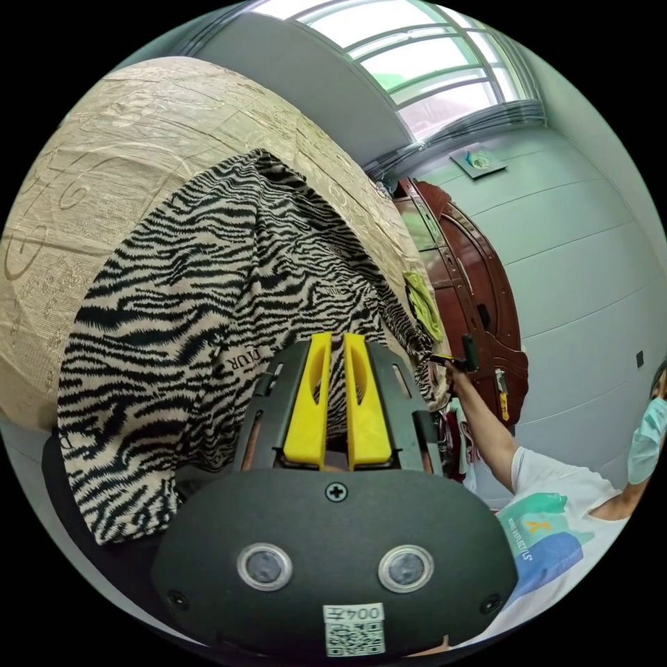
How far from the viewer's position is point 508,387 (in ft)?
3.814

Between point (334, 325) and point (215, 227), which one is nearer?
point (215, 227)

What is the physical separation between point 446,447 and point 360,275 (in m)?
1.150

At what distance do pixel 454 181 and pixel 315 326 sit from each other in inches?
107.24

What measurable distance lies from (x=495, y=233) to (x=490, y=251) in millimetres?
278

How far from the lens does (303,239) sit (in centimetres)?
42.6

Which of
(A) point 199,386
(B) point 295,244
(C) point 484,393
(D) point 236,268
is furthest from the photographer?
(C) point 484,393

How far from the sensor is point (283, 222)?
367mm

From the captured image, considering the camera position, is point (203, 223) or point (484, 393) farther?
point (484, 393)

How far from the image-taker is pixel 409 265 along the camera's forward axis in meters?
1.316

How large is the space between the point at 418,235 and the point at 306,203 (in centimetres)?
146.5

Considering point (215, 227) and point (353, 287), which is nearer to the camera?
point (215, 227)

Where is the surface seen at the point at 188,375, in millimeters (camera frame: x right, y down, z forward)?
(-153, 36, 168)

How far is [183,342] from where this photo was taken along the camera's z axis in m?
0.174

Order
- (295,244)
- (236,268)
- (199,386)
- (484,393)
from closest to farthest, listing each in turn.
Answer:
(199,386) < (236,268) < (295,244) < (484,393)

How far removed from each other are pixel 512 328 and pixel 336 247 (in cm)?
159.5

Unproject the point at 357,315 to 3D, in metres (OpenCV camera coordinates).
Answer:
(0.053, -0.063, 0.488)

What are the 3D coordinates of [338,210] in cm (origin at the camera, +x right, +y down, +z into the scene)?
(0.6, -50.9, 67.3)

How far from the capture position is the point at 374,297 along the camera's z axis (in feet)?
1.884

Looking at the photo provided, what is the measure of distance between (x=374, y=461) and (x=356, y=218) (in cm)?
94.9

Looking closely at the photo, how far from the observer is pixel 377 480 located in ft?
0.163

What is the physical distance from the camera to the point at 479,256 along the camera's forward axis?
1370mm

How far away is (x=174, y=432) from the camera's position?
148 millimetres
